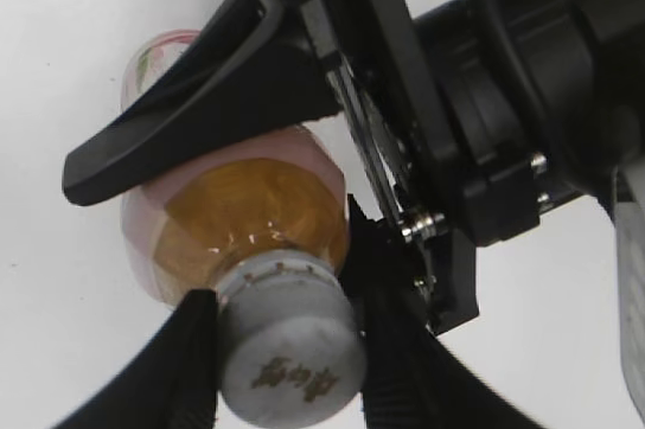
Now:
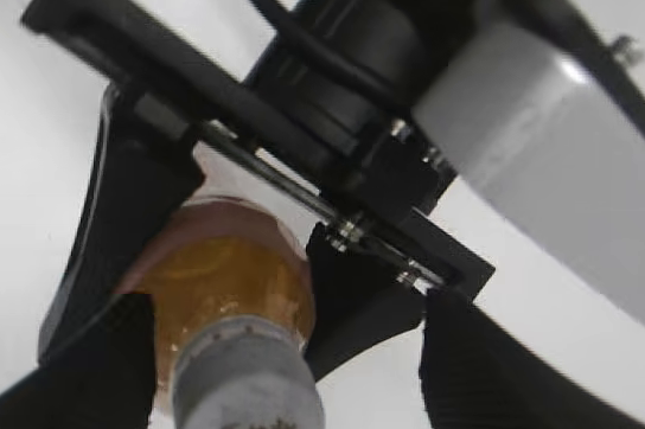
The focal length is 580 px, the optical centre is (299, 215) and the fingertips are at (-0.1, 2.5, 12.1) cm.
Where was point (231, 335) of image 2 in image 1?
[293, 269]
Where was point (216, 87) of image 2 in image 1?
[395, 33]
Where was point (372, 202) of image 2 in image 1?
[476, 215]
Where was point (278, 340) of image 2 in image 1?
[339, 290]
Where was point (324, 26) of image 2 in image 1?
[519, 29]
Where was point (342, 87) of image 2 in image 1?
[501, 94]
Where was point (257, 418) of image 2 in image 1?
[308, 361]
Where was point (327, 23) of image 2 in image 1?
[524, 27]
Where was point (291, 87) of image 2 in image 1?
[460, 70]
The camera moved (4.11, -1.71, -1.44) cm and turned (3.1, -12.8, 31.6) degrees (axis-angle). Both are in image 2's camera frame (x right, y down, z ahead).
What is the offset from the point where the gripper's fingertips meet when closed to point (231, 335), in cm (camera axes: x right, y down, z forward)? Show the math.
In image 1: (293, 269)
Lens distortion: small
With the camera's turn undone = (293, 269) rotated by (-3.1, 12.8, -31.6) degrees = (458, 261)
Shift in x = 458 - 231 = 227 px
Pixels from centre = 458 - 299 = 159 px
Depth = (focal length × move right - pixels from centre × move ahead) / shift = (580 × 4.11 - 159 × (-1.44)) / 227 = (2383.8 - (-228.96)) / 227 = 2612.76 / 227 = 11.5 cm
Right of the camera = (x - centre x) × depth / focal length = (231 - 299) × 11.5 / 580 = -1.3 cm
Down from the camera = (y - centre y) × depth / focal length = (335 - 215) × 11.5 / 580 = 2.4 cm
From the fingertips = (right, down, depth) - fingertips = (-1.3, 2.4, 11.5) - (-0.1, 2.5, 12.1) = (-1.2, -0.1, -0.6) cm
If I closed now, would that point be between the fingertips? yes
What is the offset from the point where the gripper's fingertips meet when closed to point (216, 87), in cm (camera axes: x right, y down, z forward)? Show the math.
In image 1: (395, 33)
Lens distortion: small
With the camera's turn undone = (395, 33) rotated by (-3.1, 12.8, -31.6) degrees = (418, 0)
Shift in x = 418 - 216 = 202 px
Pixels from centre = 418 - 299 = 119 px
Depth = (focal length × move right - pixels from centre × move ahead) / shift = (580 × 4.11 - 119 × (-1.44)) / 202 = (2383.8 - (-171.36)) / 202 = 2555.16 / 202 = 12.6 cm
Right of the camera = (x - centre x) × depth / focal length = (216 - 299) × 12.6 / 580 = -1.8 cm
Down from the camera = (y - centre y) × depth / focal length = (87 - 215) × 12.6 / 580 = -2.8 cm
From the fingertips = (right, down, depth) - fingertips = (-1.8, -2.8, 12.6) - (-0.1, 2.5, 12.1) = (-1.7, -5.3, 0.5) cm
If I closed now, would that point be between the fingertips? no
